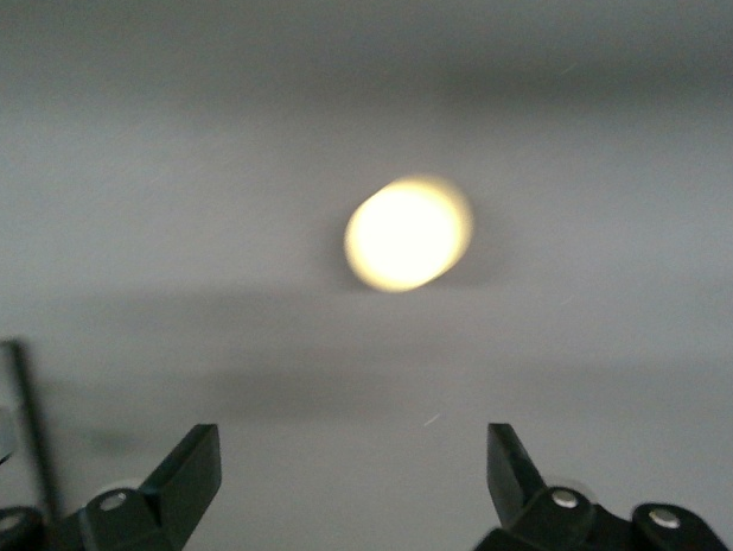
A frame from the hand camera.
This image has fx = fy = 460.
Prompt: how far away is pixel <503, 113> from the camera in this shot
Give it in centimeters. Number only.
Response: 32

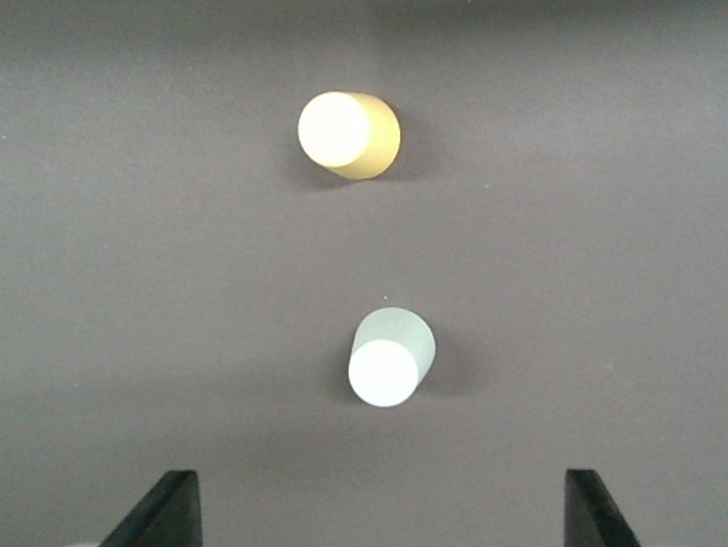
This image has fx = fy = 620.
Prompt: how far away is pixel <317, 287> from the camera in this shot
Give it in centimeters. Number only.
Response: 59

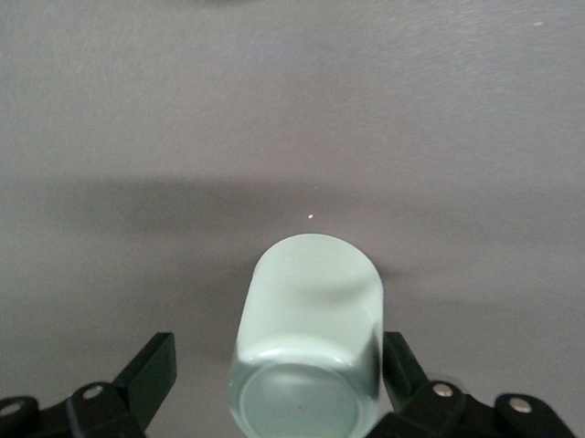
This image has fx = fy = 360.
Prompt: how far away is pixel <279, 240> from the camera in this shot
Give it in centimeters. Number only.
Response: 20

